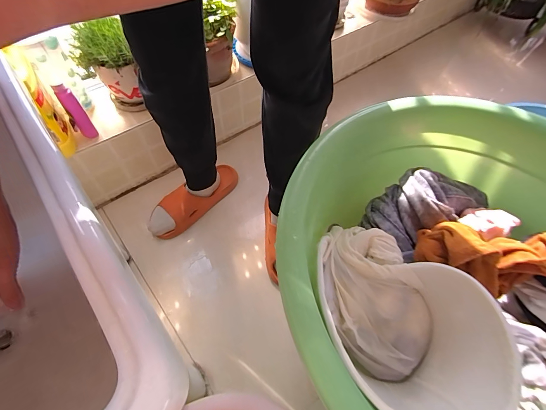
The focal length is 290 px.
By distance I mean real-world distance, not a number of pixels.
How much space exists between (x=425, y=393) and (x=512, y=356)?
88mm

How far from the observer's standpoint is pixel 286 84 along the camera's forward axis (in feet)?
1.50

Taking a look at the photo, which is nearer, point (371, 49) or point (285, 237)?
point (285, 237)

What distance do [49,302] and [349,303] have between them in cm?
39.9

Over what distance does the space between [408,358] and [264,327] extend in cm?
39.1

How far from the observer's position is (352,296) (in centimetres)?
32.2

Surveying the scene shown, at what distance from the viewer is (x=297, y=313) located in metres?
0.23

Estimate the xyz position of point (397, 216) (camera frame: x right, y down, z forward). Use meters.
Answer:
(0.169, 0.015, 0.394)

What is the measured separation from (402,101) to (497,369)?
0.31 m

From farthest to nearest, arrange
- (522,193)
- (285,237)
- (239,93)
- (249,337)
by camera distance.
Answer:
1. (239,93)
2. (249,337)
3. (522,193)
4. (285,237)

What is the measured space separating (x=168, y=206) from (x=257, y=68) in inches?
16.91

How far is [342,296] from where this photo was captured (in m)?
0.33

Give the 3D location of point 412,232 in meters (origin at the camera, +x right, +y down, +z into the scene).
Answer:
(0.186, 0.037, 0.386)

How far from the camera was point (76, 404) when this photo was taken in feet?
1.13

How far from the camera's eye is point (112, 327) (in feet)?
0.63

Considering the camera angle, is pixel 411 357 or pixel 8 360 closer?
pixel 411 357

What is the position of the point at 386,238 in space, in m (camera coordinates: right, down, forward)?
(0.132, 0.039, 0.337)

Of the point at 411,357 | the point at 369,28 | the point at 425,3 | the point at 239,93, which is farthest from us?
the point at 425,3

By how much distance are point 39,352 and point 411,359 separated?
444mm

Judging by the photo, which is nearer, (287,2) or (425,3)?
(287,2)

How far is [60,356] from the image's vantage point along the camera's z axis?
0.37 meters

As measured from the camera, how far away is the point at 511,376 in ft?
0.72

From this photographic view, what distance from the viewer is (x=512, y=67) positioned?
1434mm
